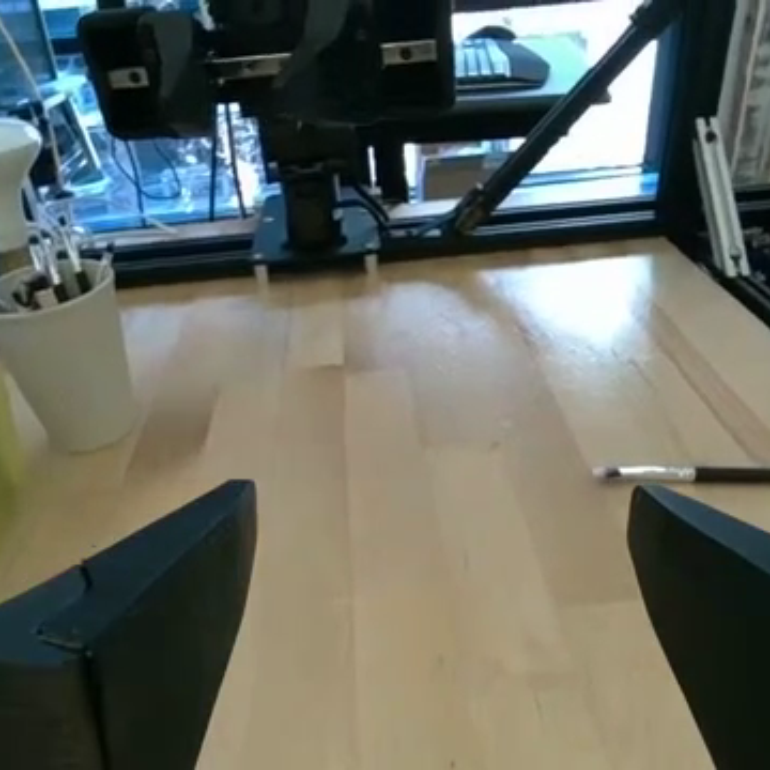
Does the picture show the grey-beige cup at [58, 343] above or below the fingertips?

above

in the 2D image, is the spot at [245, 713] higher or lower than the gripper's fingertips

lower

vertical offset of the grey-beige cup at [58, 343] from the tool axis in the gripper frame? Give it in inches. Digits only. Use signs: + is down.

+2.2

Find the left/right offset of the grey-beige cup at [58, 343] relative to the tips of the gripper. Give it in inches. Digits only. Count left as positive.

+7.9

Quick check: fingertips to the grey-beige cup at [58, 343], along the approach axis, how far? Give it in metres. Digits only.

0.297

